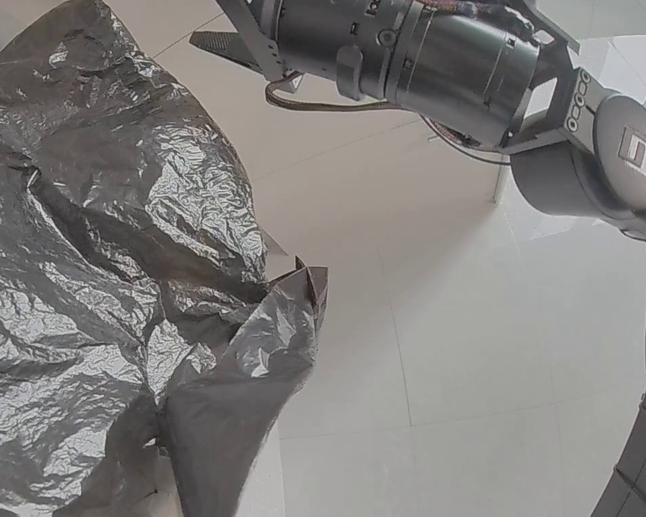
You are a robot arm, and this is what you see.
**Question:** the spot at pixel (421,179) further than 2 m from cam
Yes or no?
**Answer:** no

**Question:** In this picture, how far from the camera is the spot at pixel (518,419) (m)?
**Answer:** Depth: 0.843 m.

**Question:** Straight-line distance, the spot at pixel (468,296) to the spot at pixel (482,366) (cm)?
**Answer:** Just about 19.2 cm.

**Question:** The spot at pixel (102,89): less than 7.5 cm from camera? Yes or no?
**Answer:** no

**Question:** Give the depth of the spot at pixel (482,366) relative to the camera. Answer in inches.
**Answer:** Close to 36.2 in.

